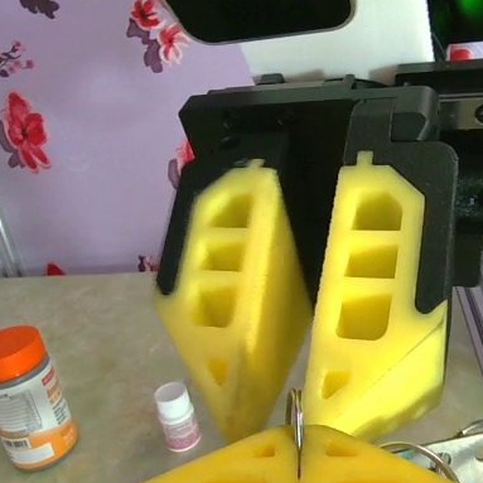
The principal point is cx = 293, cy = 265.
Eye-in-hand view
Suppose the camera sits at the origin with axes x right, y down, z forward. Where, in metres, is the tiny white-capped vial?
-0.091, 0.119, 0.389

Identify the orange-capped bottle and give its position relative to the camera as x, y, z in metres, using the axes x right, y down, z forward.
-0.205, 0.097, 0.368

